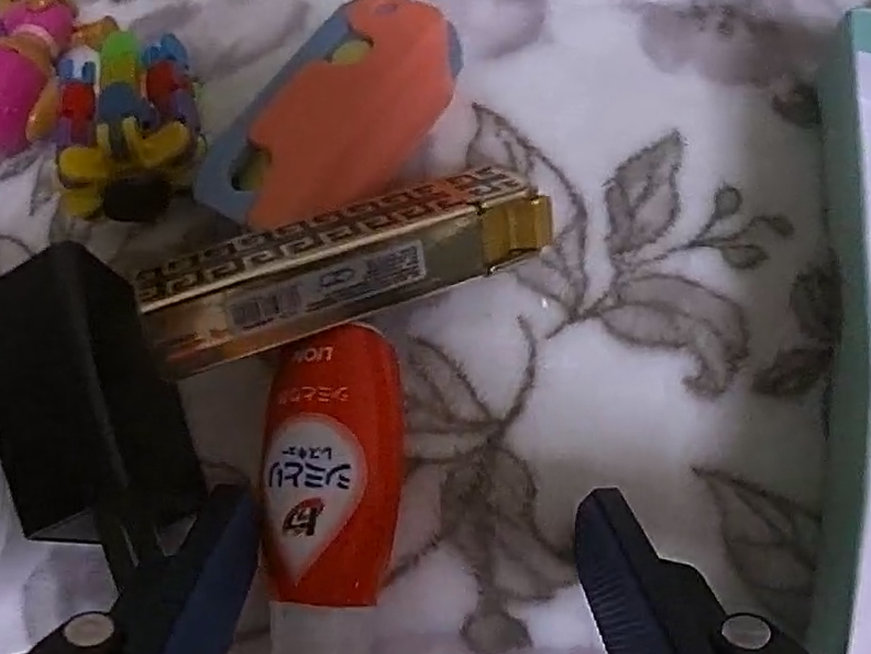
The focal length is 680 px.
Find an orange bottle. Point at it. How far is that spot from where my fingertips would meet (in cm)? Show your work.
Where the fingertips would meet: pixel (415, 505), depth ≈ 12.9 cm
Orange bottle: pixel (333, 421), depth ≈ 11.9 cm
Forward = object depth − fingertip depth = 11.9 − 12.9 = -1.0 cm
Right of the fingertips ≈ -1.5 cm
Down from the fingertips ≈ -1.8 cm
Straight-line distance = √(forward² + right² + down²) = √((-1.0)² + (-1.5)² + (-1.8)²) = 2.5 cm
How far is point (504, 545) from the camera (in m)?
0.125
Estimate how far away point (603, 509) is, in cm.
10.4
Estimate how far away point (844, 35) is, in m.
0.122
